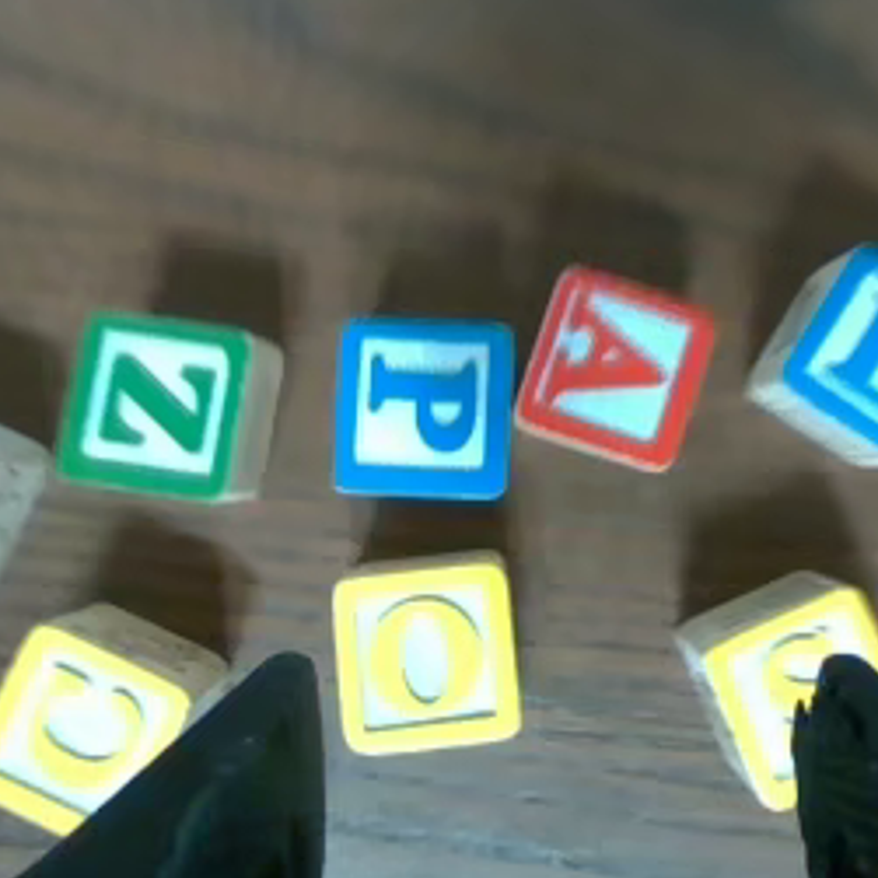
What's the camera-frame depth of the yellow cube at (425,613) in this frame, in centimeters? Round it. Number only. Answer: 19
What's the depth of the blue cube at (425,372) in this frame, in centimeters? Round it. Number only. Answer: 20
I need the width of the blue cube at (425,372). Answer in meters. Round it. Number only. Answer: 0.03
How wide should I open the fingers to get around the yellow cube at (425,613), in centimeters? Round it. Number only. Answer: 3
